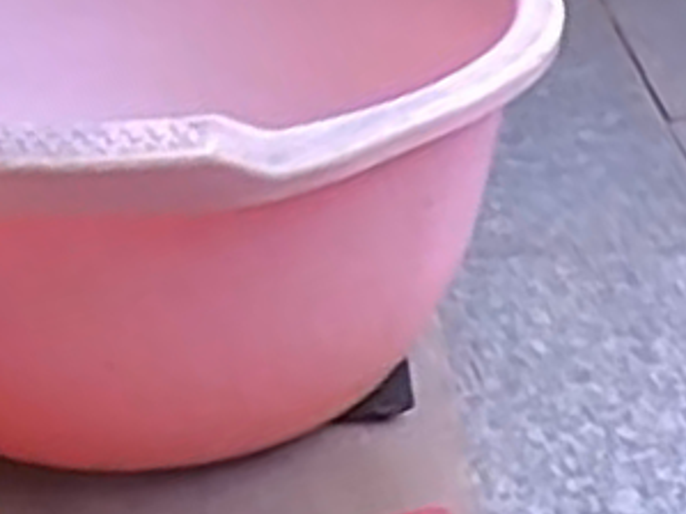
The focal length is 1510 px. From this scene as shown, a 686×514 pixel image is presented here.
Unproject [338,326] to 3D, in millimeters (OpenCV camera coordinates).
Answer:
(-2, 31, 660)

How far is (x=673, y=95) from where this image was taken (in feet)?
5.42

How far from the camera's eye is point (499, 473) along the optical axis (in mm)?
1056

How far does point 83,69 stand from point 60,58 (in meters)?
0.02

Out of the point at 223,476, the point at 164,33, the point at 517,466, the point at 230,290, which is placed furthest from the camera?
the point at 517,466

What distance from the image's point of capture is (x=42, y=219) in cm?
53.5

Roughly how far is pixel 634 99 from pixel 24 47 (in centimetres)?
86.9

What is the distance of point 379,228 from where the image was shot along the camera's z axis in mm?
627

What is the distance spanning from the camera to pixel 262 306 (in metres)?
0.62

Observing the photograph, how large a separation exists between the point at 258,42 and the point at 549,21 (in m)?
0.34

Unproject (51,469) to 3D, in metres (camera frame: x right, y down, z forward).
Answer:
(-0.135, 0.098, 0.688)

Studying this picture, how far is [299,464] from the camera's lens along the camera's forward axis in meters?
0.72

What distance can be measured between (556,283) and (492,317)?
3.48 inches

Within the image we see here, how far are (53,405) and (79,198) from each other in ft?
0.49

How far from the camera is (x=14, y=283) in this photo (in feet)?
1.89

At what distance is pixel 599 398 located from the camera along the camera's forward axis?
1143mm

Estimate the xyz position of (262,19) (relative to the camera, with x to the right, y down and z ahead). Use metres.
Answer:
(-0.053, -0.155, 0.989)

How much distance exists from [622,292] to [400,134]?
74.2 cm

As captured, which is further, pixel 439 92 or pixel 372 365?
pixel 372 365

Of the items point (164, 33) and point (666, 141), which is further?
point (666, 141)

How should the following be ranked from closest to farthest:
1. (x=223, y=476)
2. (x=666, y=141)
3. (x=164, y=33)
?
(x=223, y=476) < (x=164, y=33) < (x=666, y=141)

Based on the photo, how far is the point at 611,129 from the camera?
1.54m

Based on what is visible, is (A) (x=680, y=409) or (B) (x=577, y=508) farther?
(A) (x=680, y=409)
